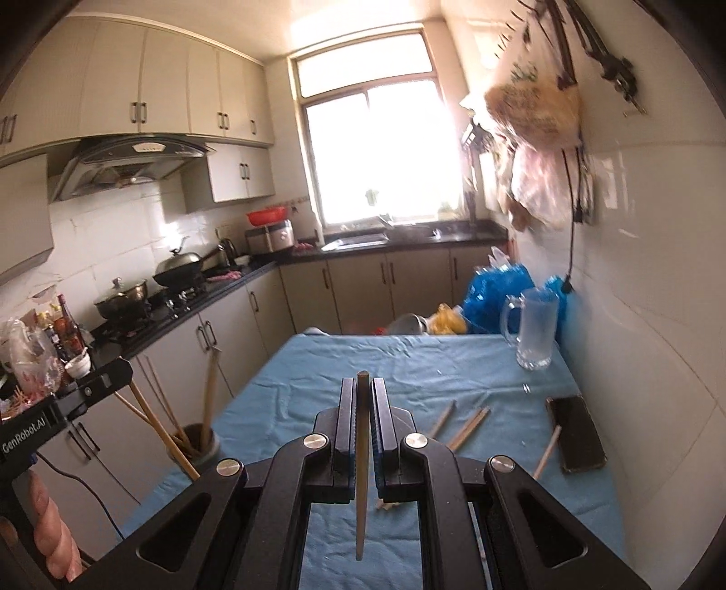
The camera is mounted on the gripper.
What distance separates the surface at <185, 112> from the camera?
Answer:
Approximately 1.045 m.
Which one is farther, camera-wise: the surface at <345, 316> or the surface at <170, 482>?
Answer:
The surface at <345, 316>, by depth.
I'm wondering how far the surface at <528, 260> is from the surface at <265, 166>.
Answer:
Roughly 2.041 m.
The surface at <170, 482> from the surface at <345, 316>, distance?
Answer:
Somewhere around 1.529 m.
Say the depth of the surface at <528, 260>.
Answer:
Roughly 1.009 m.
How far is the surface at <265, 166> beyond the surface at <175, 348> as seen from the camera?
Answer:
I'd say 0.991 m.
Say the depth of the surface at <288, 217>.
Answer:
Somewhere near 2.206 m.
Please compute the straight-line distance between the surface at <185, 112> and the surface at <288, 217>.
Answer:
approx 1.272 m
